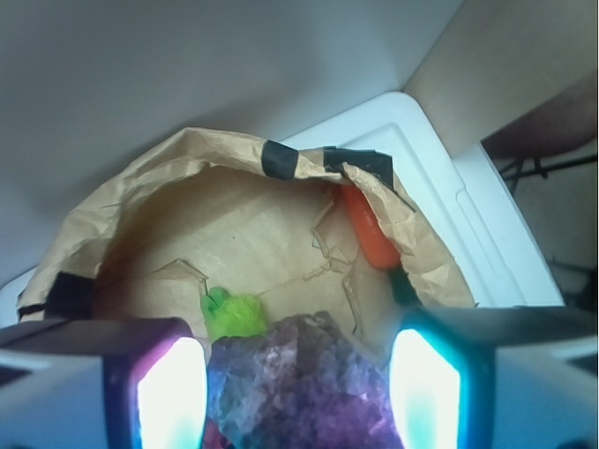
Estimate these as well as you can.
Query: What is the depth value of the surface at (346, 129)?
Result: Roughly 271 mm.
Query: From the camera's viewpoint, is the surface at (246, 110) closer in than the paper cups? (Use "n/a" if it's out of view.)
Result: n/a
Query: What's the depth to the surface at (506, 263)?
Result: Roughly 259 mm.
